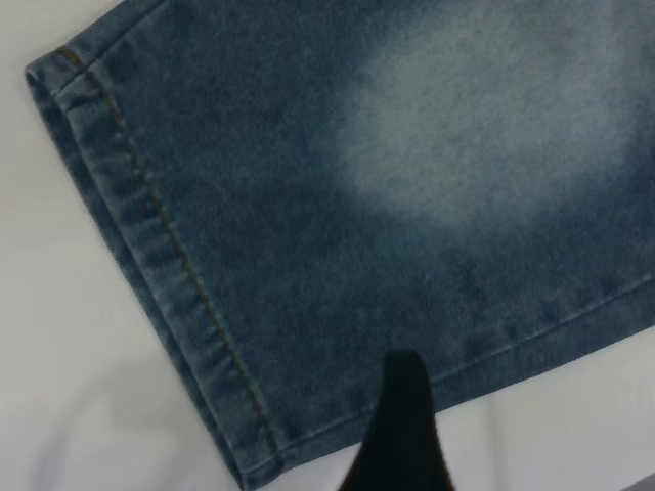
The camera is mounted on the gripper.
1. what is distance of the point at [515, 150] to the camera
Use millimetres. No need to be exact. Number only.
220
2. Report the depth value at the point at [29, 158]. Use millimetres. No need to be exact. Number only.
195
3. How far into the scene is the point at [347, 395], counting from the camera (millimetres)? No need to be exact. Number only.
219
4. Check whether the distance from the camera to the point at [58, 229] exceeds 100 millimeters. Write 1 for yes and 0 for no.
1
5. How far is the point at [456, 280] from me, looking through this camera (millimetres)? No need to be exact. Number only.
223
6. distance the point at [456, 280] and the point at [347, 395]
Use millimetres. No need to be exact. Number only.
56
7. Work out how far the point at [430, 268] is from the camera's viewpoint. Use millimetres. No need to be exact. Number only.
222
